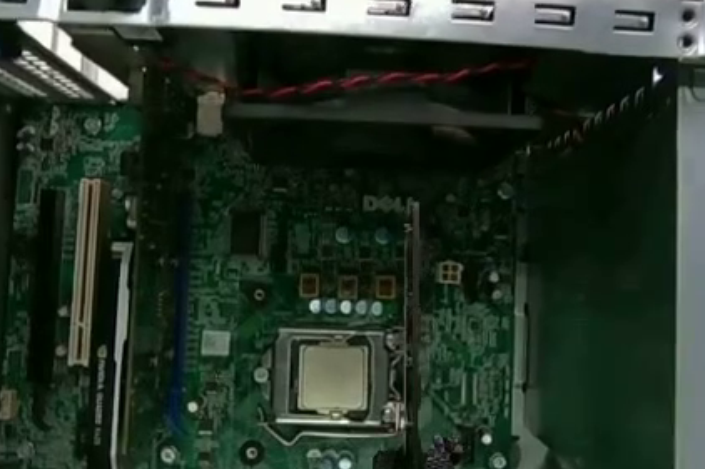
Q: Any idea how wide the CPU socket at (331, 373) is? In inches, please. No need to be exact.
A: 2 inches
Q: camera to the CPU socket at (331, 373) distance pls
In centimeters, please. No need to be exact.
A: 31 centimeters
